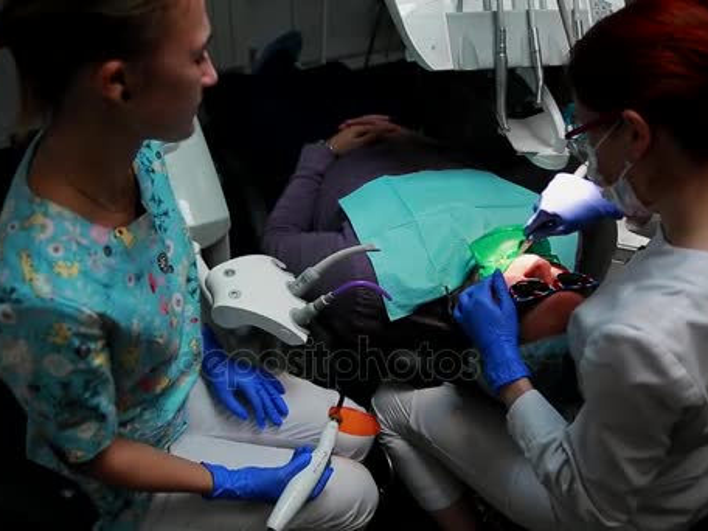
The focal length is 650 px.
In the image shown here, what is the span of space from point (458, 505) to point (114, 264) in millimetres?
880

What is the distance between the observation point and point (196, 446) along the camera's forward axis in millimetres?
1135

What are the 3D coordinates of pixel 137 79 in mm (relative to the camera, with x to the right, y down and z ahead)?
(-239, -205, 712)

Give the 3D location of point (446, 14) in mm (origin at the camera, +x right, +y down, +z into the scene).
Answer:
(190, -518, 1359)

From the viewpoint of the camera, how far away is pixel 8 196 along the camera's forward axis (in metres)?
0.78

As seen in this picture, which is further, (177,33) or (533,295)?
(533,295)

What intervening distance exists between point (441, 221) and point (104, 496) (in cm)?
77

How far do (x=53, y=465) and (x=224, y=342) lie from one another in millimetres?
386

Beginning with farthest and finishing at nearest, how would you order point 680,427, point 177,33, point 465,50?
point 465,50 > point 680,427 > point 177,33

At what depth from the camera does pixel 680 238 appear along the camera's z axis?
2.77 ft

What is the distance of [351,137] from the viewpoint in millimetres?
1587

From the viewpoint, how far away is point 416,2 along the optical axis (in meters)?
1.37

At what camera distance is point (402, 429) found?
1311mm

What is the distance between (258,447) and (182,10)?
763 mm

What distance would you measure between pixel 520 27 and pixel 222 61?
1031mm

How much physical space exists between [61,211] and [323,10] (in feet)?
5.32

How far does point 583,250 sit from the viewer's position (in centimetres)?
142

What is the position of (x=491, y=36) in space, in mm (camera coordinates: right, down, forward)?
(286, -478, 1377)

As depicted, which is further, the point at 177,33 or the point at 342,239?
the point at 342,239

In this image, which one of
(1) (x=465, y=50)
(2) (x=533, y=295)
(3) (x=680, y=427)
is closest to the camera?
(3) (x=680, y=427)

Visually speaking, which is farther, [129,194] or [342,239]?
[342,239]

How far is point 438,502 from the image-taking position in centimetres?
132

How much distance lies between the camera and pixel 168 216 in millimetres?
974
